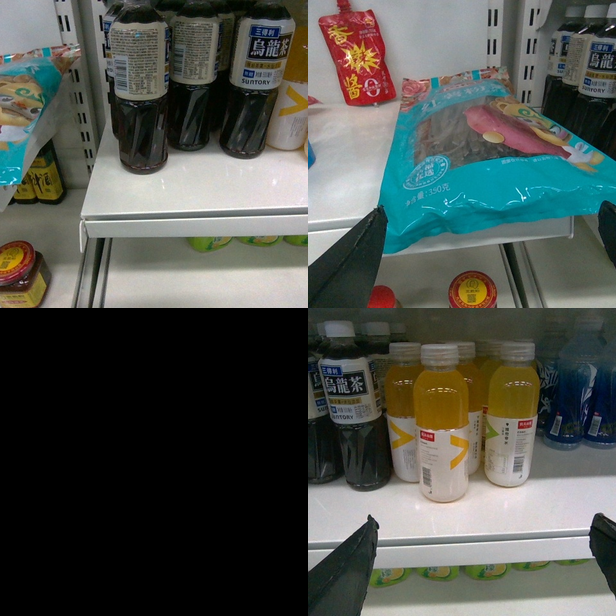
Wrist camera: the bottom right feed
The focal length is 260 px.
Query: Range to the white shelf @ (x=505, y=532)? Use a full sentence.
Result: The white shelf @ (x=505, y=532) has a depth from the camera of 29.0 cm.
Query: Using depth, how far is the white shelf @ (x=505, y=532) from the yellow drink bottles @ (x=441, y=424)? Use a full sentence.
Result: Measured in 3D, the distance from the white shelf @ (x=505, y=532) to the yellow drink bottles @ (x=441, y=424) is 14.0 cm.
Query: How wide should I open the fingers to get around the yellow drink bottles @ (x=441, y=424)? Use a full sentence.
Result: To fit around the yellow drink bottles @ (x=441, y=424), the fingers should spread 6.0 cm.
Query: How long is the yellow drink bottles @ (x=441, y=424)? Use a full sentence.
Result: Based on the photo, the length of the yellow drink bottles @ (x=441, y=424) is estimated at 18.2 cm.
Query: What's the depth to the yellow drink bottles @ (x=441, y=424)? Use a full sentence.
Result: The yellow drink bottles @ (x=441, y=424) sits 28.0 cm from the camera.
